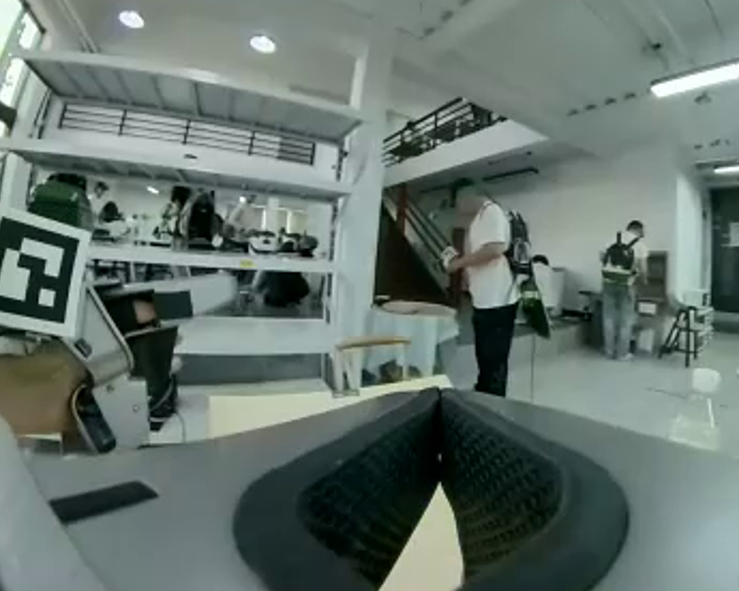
The front-to-back separation from the surface at (x=577, y=20) back to the surface at (x=729, y=258) is 1.83 m.
Between the surface at (x=705, y=67) and the surface at (x=641, y=84), the more distant from the lens is the surface at (x=641, y=84).
The surface at (x=367, y=65) has a depth from the camera of 1.98 m.
The Euclidean distance from the surface at (x=641, y=84) to the surface at (x=438, y=365) measures 3.17 m.
